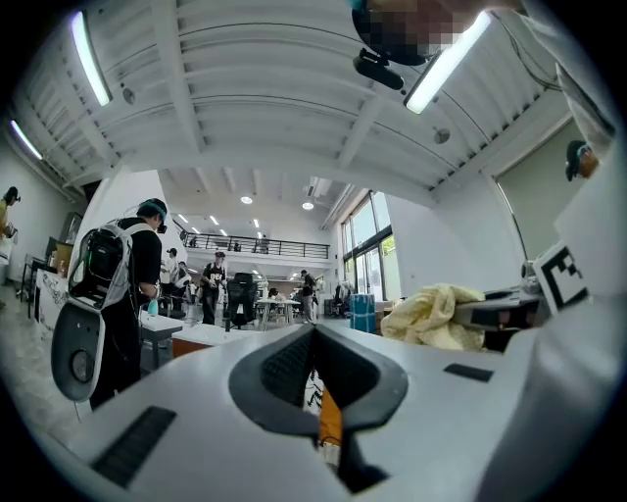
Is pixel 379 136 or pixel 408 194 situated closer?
pixel 379 136

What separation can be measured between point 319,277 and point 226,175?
6.51m

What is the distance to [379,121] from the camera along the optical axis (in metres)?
1.26

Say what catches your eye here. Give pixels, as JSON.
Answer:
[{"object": "yellow cloth", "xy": [432, 314]}]

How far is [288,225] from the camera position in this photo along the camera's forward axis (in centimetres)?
687.9

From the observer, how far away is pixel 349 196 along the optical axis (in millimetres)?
5500

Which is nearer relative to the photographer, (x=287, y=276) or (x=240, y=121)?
(x=240, y=121)

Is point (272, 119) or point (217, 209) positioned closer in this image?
point (272, 119)

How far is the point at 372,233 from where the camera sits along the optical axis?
4.79 meters

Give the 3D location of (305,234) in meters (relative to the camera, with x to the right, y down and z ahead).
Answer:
(-0.361, -0.769, 7.032)

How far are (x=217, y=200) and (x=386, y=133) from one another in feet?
24.35

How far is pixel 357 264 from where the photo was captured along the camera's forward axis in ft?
18.48

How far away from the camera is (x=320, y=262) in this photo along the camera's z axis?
274.71 inches

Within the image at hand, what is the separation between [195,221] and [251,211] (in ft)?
9.96

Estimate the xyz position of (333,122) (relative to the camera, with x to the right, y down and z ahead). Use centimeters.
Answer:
(23.5, -145.3, 134.3)

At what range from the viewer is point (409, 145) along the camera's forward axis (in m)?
1.50

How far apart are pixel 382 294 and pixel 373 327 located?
142.3 cm

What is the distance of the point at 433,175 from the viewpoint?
6.203ft
